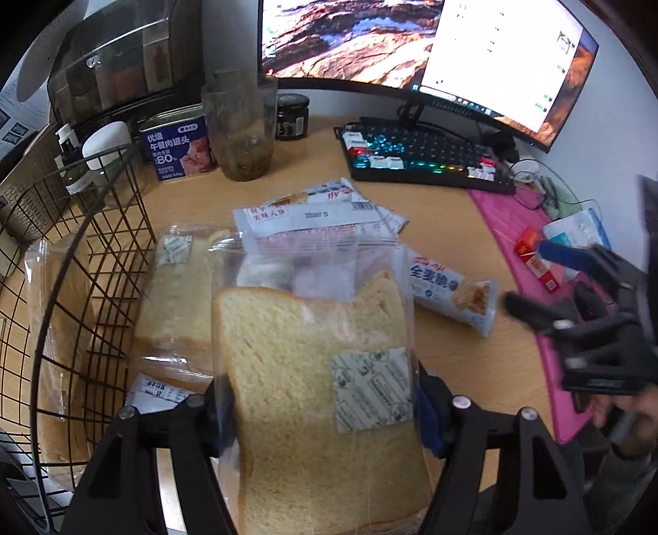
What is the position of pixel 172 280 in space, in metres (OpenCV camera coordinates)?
(-0.132, 0.000, 0.188)

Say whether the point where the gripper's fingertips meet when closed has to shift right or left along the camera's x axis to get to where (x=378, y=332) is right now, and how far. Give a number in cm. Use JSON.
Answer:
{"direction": "right", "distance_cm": 2.0}

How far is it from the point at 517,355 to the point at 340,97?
0.502 m

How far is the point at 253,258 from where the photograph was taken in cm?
9.8

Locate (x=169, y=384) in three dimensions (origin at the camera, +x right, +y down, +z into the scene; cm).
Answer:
(-11.5, 7.7, 14.8)

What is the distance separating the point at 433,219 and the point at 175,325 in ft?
0.968

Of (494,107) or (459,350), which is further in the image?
(494,107)

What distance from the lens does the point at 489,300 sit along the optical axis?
207 mm

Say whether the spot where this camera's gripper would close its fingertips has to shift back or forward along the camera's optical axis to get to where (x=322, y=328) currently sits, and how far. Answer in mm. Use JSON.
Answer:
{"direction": "back", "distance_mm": 42}

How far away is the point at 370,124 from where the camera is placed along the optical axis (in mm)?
412

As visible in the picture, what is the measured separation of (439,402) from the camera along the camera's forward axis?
0.243ft

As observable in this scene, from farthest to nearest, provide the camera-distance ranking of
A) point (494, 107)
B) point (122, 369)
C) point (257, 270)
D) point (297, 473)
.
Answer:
point (494, 107)
point (122, 369)
point (257, 270)
point (297, 473)

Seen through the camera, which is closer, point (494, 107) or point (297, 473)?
point (297, 473)

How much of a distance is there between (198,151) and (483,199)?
0.415m

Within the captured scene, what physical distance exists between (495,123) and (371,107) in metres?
0.245

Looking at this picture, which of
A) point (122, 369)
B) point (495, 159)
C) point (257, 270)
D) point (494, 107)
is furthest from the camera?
point (495, 159)

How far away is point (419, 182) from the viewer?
1.037 feet

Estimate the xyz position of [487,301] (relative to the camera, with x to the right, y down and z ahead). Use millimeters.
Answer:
(155, 20, 206)

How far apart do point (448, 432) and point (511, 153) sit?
1.914 ft

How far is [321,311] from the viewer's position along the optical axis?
0.091 m

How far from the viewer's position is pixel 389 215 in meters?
0.262

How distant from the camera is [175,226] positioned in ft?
0.793

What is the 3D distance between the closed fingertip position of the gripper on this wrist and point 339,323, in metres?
0.045

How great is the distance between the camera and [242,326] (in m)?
0.084

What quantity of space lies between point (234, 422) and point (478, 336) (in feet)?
0.750

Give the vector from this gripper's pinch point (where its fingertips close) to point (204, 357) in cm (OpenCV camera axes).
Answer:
(-9.3, 2.4, 4.0)

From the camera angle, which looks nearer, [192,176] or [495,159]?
[192,176]
